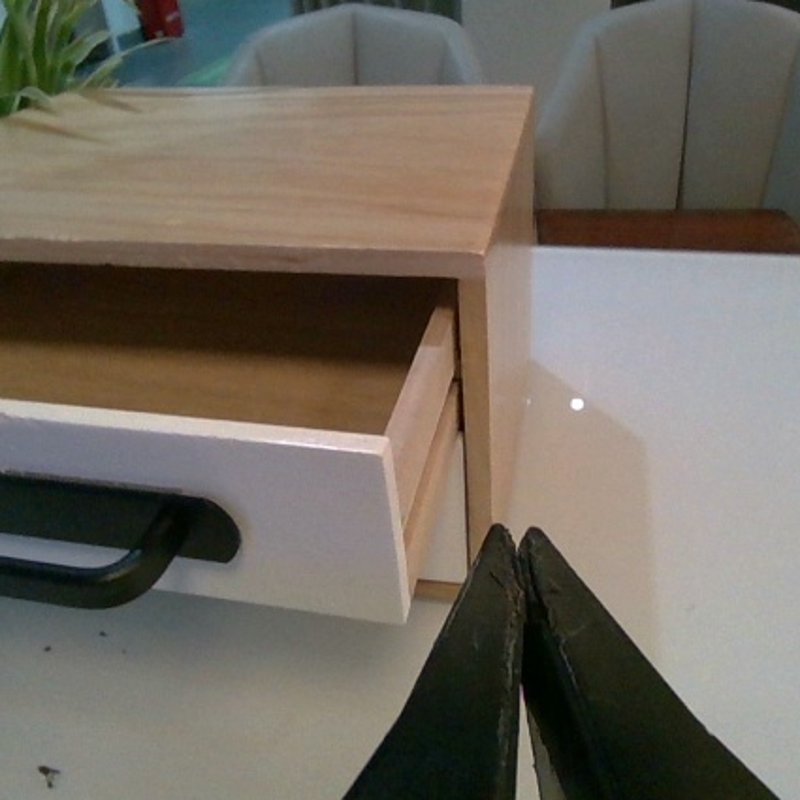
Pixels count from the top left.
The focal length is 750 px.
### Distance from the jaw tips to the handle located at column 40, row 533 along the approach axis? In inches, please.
4.7 inches

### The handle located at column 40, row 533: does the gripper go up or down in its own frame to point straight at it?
down

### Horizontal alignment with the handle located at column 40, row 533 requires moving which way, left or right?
left

